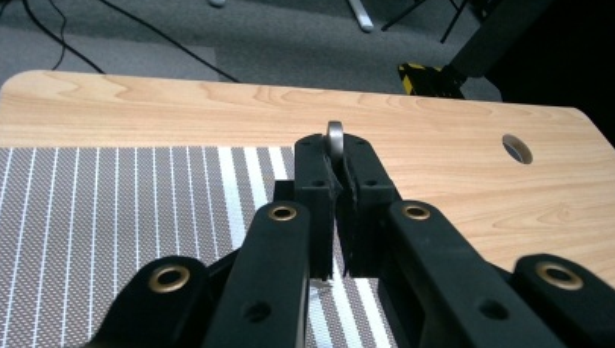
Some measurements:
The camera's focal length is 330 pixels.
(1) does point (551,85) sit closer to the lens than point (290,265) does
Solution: no
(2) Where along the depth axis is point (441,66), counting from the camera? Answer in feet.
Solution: 5.9 feet
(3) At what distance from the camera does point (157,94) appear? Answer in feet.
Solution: 0.9 feet
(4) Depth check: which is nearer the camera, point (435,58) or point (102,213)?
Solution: point (102,213)
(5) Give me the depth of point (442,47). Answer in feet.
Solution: 6.4 feet
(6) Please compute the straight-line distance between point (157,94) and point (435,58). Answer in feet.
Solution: 6.1 feet
